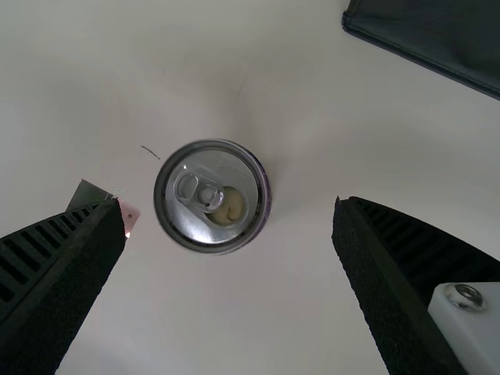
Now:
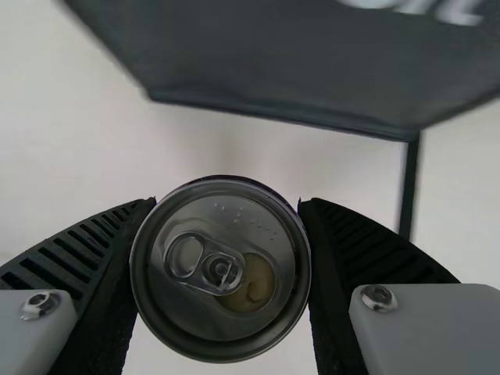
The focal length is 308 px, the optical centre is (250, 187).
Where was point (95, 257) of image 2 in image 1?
on the gripper
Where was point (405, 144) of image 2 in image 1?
out of view
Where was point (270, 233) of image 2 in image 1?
moved
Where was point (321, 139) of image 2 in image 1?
out of view
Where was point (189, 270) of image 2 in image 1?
moved
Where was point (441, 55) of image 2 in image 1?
out of view
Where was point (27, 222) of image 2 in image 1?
[184, 122]
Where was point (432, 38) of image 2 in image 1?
out of view
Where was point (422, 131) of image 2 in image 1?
out of view
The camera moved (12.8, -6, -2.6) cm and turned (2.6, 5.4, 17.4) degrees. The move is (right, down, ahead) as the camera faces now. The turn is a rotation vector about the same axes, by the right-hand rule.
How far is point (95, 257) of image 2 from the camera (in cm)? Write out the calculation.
Same point in image 1: it moves with the camera, so can't triangulate
Depth ~ 8.5 cm
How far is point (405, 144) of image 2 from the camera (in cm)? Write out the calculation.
Same point in image 1: out of view, so can't triangulate
Depth ~ 32.9 cm
